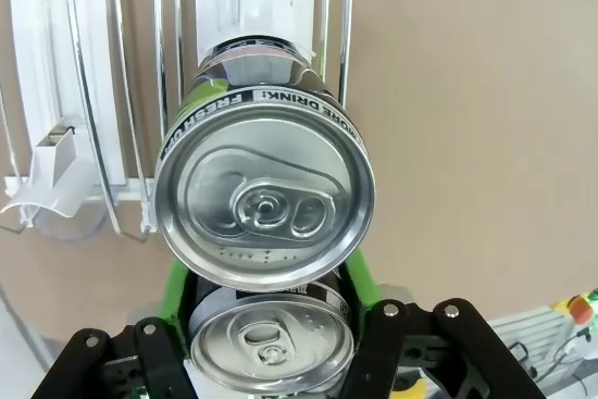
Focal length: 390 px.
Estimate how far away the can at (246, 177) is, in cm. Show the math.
Physical size ≈ 5.2 cm
Endpoints: (164, 235), (341, 111)
Apparent size = √((341 - 164)² + (235 - 111)²) = 216 px
Distance = focal length × physical size / apparent size = 390 × 5.2 / 216 = 9.4 cm
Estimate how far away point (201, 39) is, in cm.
21.6
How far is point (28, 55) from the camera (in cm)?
21.7
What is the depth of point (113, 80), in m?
0.225
